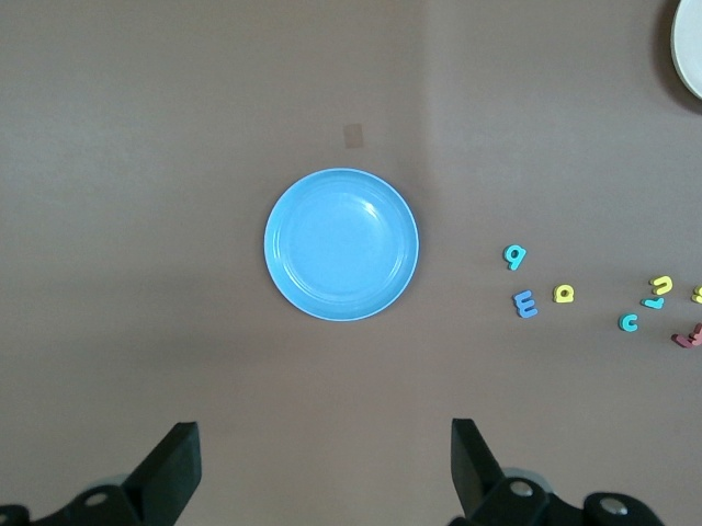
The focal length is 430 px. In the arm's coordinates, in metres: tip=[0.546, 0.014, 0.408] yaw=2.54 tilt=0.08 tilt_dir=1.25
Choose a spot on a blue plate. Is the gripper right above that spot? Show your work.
Blue plate: pixel (342, 238)
Spot straight below the gripper: (340, 265)
Error right in the picture ~ 0.004 m
Error up in the picture ~ 0.037 m
Picture right, in the arm's axes = (cos(yaw), sin(yaw)) = (cos(2.54), sin(2.54)) = (-0.824, 0.566)
Picture up, in the arm's axes = (-sin(yaw), cos(yaw)) = (-0.566, -0.824)
Move = error right * picture right + error up * picture up = 0.004 * (-0.824, 0.566) + 0.037 * (-0.566, -0.824) = (-0.024, -0.028) m
Target = tip + move = (0.546, 0.014) + (-0.024, -0.028) = (0.522, -0.014) m
Length of the move = sqrt((-0.024)**2 + (-0.028)**2) = 0.037 m
Lined up (within 0.02 m)? 0.037 >= 0.02, so no
